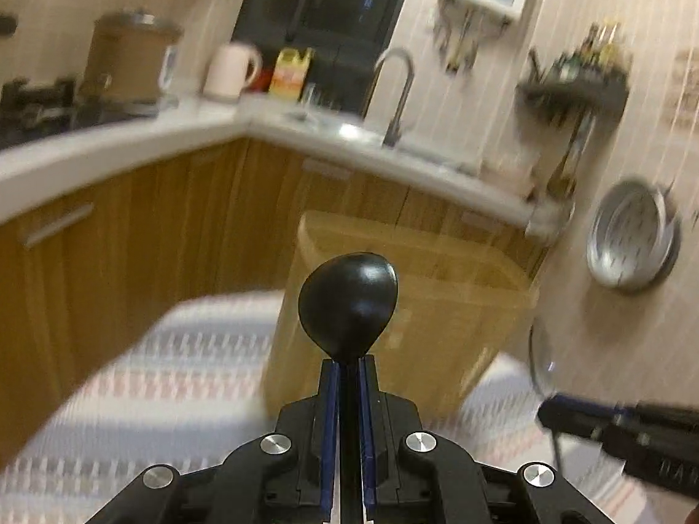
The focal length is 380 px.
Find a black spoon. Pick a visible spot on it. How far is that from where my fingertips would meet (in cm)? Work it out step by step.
Where the fingertips would meet: pixel (350, 377), depth ≈ 13.1 cm
Black spoon: pixel (349, 310), depth ≈ 12.4 cm
Ahead = object depth − fingertip depth = 12.4 − 13.1 = -0.7 cm
Right of the fingertips ≈ 0.0 cm
Down from the fingertips ≈ -2.4 cm
Total distance = √(ahead² + right² + down²) = √((-0.7)² + 0.0² + (-2.4)²) = 2.5 cm
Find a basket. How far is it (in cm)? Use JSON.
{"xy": [443, 313], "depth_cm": 24.3}
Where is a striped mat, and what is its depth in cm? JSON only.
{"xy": [136, 424], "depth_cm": 22.9}
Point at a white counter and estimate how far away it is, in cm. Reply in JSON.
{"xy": [43, 172], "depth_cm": 31.9}
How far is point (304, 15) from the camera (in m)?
1.40
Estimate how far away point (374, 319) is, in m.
0.13
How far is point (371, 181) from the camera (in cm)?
109.4
